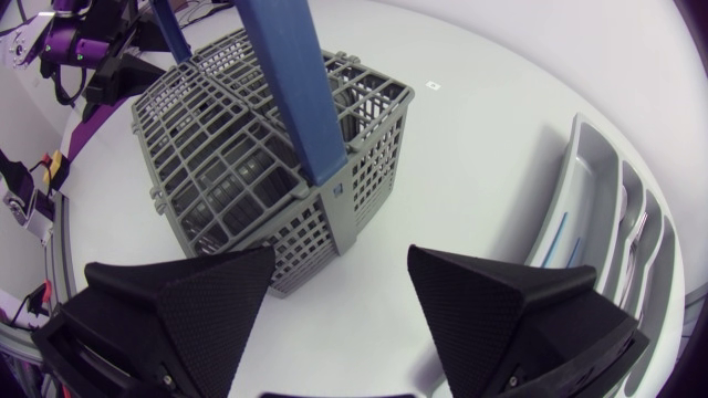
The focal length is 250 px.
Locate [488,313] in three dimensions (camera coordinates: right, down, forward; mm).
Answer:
(38, 33, 52)

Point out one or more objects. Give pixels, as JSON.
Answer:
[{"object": "basket", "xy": [254, 155]}]

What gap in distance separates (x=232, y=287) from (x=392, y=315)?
152mm

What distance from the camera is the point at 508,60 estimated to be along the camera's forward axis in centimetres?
36.2

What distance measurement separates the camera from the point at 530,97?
0.996ft

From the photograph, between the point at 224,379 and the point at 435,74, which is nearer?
the point at 224,379

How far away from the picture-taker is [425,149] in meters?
0.262

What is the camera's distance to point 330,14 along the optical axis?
495 millimetres

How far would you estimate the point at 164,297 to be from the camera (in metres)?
0.039

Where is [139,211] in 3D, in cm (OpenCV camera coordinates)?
(-27.1, 3.4, 25.3)

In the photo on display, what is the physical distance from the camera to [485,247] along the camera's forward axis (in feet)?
0.655

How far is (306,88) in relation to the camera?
0.083m

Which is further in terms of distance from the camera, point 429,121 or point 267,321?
point 429,121

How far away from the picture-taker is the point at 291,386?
152mm

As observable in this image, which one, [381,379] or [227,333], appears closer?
[227,333]

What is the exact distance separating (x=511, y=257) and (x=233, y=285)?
0.229 metres

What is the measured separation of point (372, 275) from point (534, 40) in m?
0.537

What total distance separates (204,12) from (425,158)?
3.532 feet
